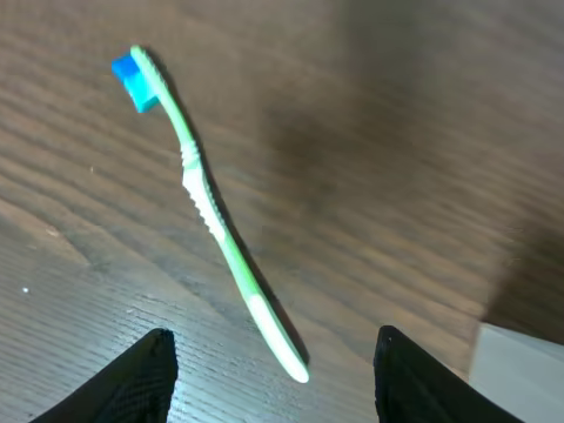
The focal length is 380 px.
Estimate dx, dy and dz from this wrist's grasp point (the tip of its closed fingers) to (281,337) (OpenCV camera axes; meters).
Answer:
(0.005, 0.027, 0.090)

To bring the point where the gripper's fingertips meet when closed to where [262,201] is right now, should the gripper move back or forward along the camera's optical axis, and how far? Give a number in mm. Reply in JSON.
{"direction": "forward", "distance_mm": 102}

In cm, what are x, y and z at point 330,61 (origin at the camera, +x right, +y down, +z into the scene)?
(2.5, -7.9, 20.2)

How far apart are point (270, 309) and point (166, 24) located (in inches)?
6.20

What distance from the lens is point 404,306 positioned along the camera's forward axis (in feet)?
0.651

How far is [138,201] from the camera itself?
193 millimetres

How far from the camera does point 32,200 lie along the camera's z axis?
189 mm

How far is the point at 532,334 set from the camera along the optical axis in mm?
202

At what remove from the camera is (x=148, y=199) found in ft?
0.633

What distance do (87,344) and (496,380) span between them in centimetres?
20.1

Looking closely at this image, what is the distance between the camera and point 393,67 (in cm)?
20.4

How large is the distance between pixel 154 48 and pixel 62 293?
13.5 centimetres

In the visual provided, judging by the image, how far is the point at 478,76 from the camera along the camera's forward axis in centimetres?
20.7

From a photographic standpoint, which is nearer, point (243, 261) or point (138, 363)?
point (138, 363)

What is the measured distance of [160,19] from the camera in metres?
0.198

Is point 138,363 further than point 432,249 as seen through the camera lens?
No

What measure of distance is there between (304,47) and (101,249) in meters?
0.149

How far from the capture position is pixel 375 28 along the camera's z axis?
0.204m

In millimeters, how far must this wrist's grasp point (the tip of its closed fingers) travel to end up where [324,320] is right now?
106

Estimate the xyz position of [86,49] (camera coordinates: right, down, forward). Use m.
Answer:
(-0.103, -0.085, 0.195)

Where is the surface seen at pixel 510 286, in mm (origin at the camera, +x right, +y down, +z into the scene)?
(119, 39, 202)

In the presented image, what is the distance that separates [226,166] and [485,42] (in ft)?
0.504

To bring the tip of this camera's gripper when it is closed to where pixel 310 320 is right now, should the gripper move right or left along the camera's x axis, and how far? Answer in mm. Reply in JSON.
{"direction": "right", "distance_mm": 20}

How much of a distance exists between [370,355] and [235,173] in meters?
0.116

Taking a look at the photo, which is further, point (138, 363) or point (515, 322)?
point (515, 322)
